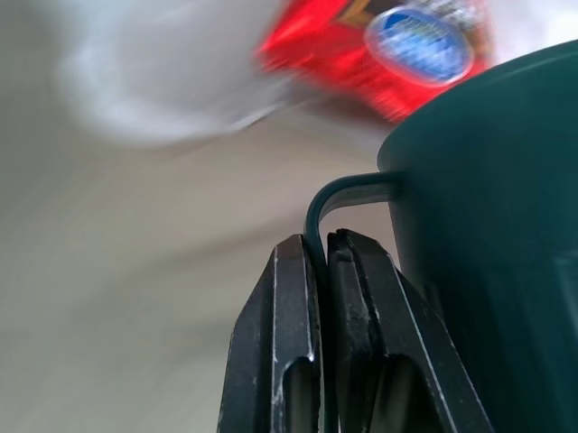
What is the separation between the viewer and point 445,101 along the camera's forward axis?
0.268ft

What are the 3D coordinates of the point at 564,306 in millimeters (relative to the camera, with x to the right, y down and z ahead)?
(52, 17, 66)

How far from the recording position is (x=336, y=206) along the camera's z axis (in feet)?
0.322

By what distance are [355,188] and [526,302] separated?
0.045 meters

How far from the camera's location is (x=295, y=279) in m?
0.069

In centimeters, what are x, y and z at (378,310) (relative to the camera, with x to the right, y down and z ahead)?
(1.6, 1.6, 6.2)

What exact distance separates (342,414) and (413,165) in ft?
0.190

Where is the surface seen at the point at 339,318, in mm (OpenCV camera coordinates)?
(10, 18, 63)

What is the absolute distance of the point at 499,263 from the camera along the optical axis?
72mm

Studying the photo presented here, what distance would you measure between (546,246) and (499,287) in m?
0.012

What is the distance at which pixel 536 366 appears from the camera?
0.219 feet

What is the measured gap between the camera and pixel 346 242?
83mm

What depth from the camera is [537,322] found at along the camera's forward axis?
0.221ft

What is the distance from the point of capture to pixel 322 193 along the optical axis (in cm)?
9.0

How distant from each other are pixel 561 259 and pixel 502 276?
1.1 cm

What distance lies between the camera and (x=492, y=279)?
73 millimetres
